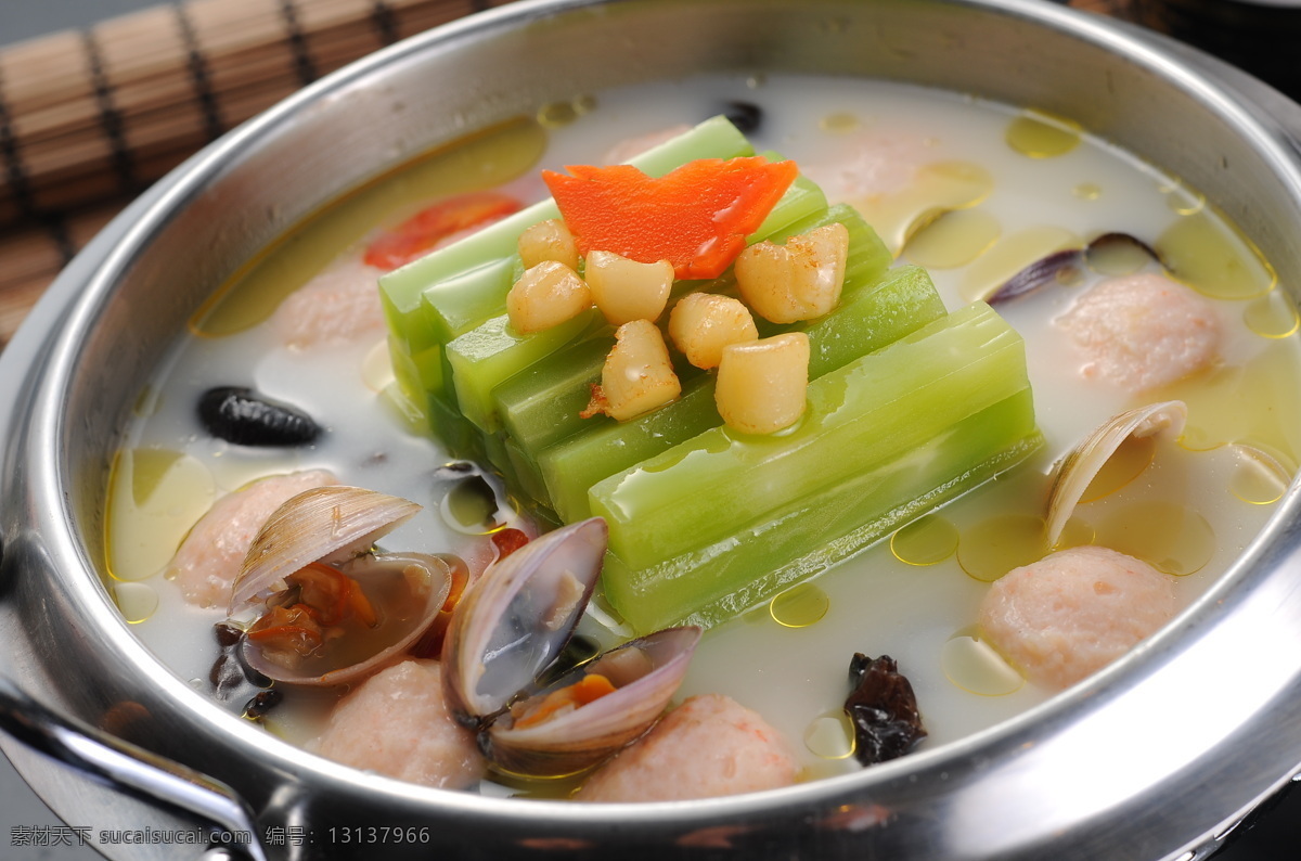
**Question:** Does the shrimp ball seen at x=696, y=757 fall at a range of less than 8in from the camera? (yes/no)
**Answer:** No

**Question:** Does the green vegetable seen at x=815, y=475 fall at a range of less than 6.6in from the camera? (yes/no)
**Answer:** No

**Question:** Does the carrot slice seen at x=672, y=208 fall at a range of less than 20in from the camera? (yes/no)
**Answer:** Yes

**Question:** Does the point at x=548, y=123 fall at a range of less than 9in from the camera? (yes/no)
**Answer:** No

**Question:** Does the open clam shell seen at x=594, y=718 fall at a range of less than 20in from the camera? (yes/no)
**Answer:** Yes

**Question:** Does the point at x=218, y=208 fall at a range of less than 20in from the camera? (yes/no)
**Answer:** Yes

